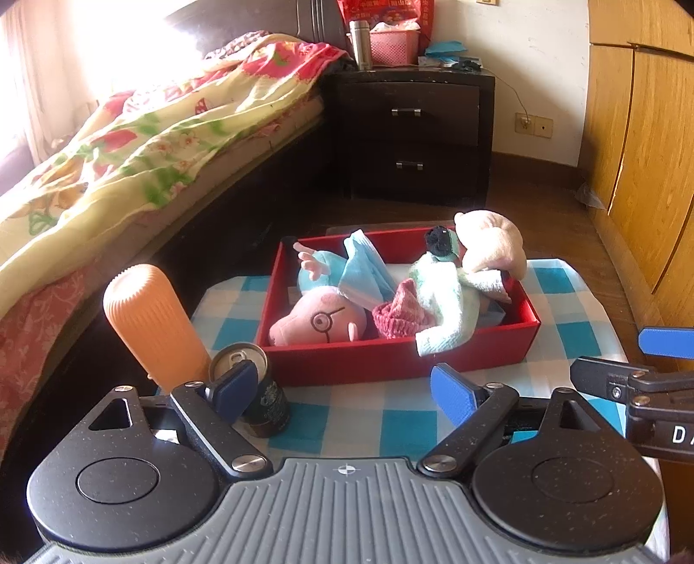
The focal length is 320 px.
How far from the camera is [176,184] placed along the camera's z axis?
470 millimetres

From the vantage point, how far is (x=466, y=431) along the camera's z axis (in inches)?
2.89

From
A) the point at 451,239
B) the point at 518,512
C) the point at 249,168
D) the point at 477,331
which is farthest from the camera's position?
the point at 249,168

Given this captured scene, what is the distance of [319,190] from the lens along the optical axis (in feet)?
3.953

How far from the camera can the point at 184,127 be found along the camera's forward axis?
535 mm

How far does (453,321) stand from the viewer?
10.97 inches

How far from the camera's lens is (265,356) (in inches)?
10.32

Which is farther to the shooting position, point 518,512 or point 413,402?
point 413,402

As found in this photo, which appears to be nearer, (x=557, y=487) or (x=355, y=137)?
(x=557, y=487)

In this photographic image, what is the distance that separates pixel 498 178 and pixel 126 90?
1801 mm

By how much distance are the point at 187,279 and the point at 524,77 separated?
1.364m

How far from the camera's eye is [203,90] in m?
0.740

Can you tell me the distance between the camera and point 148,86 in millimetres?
1012

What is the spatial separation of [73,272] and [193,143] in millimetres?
356

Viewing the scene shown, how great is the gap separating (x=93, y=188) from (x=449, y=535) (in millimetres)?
549

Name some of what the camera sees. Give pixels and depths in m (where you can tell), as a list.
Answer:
- pale green knit garment (447,304): 0.291 m
- blue-and-white checked cloth (369,417): 0.308 m
- dark drink can (269,405): 0.264 m
- dark nightstand (412,135): 0.934 m
- bed (130,152)
- pink pig plush (317,323): 0.314 m

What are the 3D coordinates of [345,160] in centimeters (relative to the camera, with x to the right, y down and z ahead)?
(-0.4, -47.3, 108.7)

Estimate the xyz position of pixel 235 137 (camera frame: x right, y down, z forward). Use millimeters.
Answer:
(-225, -316, 578)
